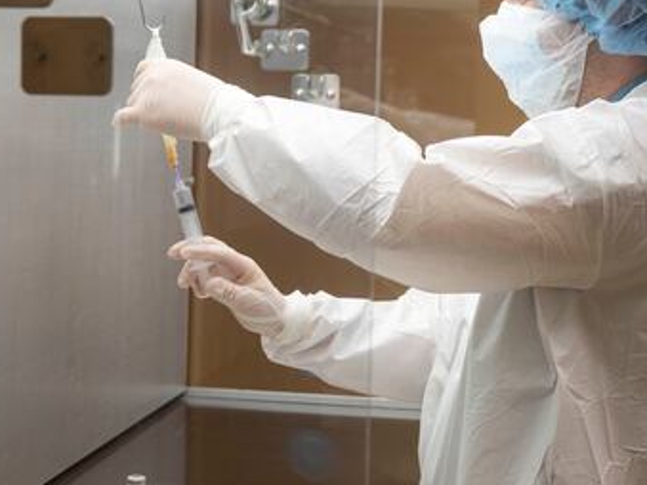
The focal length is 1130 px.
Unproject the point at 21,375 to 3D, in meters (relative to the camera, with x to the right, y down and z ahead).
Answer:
(-0.20, 0.09, 0.74)

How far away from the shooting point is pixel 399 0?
1.31 metres

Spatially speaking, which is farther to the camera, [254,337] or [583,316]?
[583,316]

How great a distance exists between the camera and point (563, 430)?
3.91ft

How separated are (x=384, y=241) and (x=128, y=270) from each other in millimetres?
314

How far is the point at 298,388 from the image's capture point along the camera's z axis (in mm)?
1054

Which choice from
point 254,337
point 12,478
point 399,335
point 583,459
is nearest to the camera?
point 12,478

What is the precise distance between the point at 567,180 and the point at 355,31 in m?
0.25

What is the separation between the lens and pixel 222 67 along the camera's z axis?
3.07 ft

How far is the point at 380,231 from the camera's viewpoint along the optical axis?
3.47 ft

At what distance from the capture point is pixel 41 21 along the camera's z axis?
661 mm

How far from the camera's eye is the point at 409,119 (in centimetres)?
140

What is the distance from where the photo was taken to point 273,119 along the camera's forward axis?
1006 mm

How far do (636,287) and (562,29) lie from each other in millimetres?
331

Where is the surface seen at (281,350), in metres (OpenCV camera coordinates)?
(-0.04, 0.10, 1.04)

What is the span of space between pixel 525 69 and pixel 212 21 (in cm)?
60

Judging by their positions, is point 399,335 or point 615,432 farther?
point 399,335

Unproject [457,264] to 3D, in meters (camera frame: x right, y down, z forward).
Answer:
(0.13, 0.02, 1.09)

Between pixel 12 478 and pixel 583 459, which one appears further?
pixel 583 459

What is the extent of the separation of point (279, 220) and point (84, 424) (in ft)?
0.93

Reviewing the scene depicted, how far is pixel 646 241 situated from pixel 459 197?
218mm

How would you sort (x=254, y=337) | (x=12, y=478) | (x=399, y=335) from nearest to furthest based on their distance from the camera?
1. (x=12, y=478)
2. (x=254, y=337)
3. (x=399, y=335)

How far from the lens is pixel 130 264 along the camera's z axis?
823 millimetres
